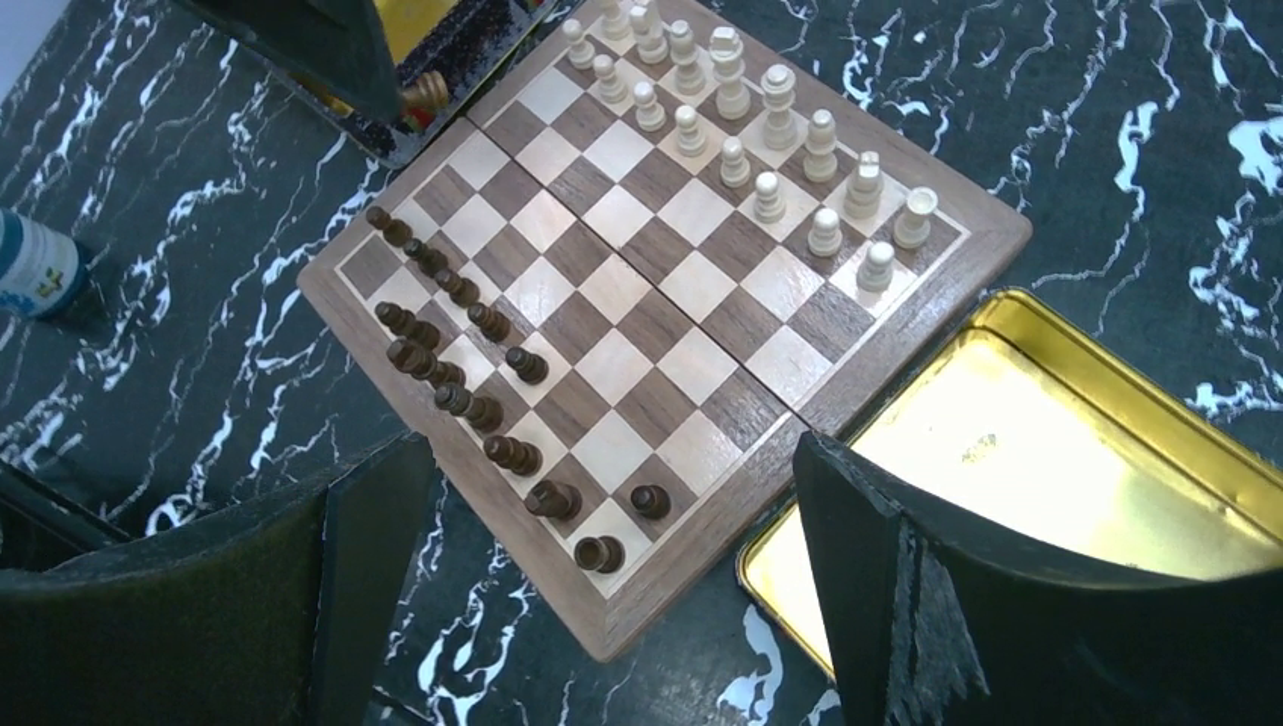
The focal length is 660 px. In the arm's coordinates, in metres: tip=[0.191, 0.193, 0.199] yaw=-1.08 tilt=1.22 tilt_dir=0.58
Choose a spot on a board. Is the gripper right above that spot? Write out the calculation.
Board: at (822, 336)
Going straight down, the gripper lands at: (708, 520)
Gap right in the picture ≈ 0.058 m
Gap up in the picture ≈ 0.083 m
Picture right, in the arm's axes = (cos(yaw), sin(yaw)) = (cos(-1.08), sin(-1.08)) = (0.471, -0.882)
Picture up, in the arm's axes = (-sin(yaw), cos(yaw)) = (0.882, 0.471)
Move = gap right · picture right + gap up · picture up = 0.058 · (0.471, -0.882) + 0.083 · (0.882, 0.471) = (0.101, -0.012) m
New position = tip + move = (0.191, 0.193) + (0.101, -0.012) = (0.292, 0.181) m
Length of the move = √(0.101² + (-0.012)²) = 0.102 m
Lined up (within 0.02 m)? 0.102 ≥ 0.02, so no
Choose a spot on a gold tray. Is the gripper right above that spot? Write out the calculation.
Gold tray: at (1026, 430)
Going straight down, the gripper lands at: (708, 520)
Gap right in the picture ≈ 0.146 m
Gap up in the picture ≈ 0.037 m
Picture right, in the arm's axes = (cos(yaw), sin(yaw)) = (cos(-1.08), sin(-1.08)) = (0.471, -0.882)
Picture up, in the arm's axes = (-sin(yaw), cos(yaw)) = (0.882, 0.471)
Move = gap right · picture right + gap up · picture up = 0.146 · (0.471, -0.882) + 0.037 · (0.882, 0.471) = (0.101, -0.111) m
New position = tip + move = (0.191, 0.193) + (0.101, -0.111) = (0.292, 0.082) m
Length of the move = √(0.101² + (-0.111)²) = 0.150 m
Lined up (within 0.02 m)? 0.150 ≥ 0.02, so no
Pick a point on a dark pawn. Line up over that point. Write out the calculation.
Dark pawn: at (522, 362)
Going straight down, the gripper lands at: (708, 520)
Gap right in the picture ≈ -0.084 m
Gap up in the picture ≈ 0.077 m
Picture right, in the arm's axes = (cos(yaw), sin(yaw)) = (cos(-1.08), sin(-1.08)) = (0.471, -0.882)
Picture up, in the arm's axes = (-sin(yaw), cos(yaw)) = (0.882, 0.471)
Move = gap right · picture right + gap up · picture up = -0.084 · (0.471, -0.882) + 0.077 · (0.882, 0.471) = (0.028, 0.110) m
New position = tip + move = (0.191, 0.193) + (0.028, 0.110) = (0.219, 0.303) m
Length of the move = √(0.028² + 0.110²) = 0.114 m
Lined up already (within 0.02 m)? 0.114 ≥ 0.02, so no
